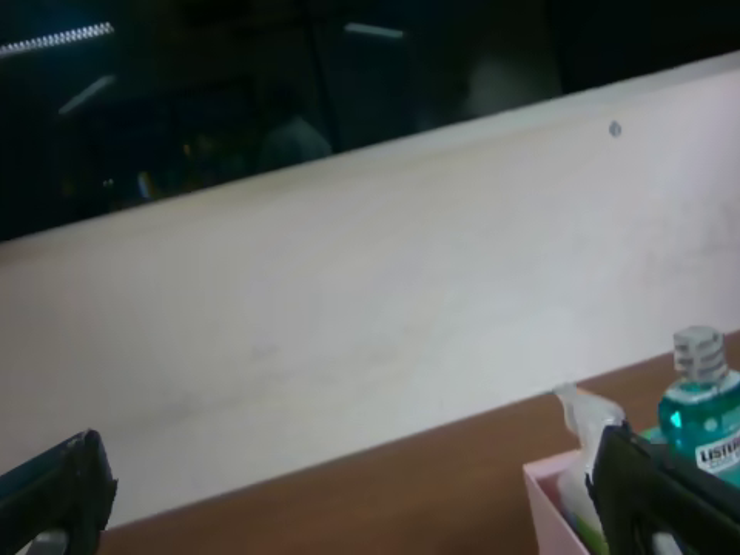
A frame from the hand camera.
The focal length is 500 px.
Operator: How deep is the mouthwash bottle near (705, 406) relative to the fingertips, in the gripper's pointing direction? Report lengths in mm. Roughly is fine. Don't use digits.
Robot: two hundred sixteen millimetres
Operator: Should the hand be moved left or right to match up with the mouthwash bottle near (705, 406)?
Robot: right
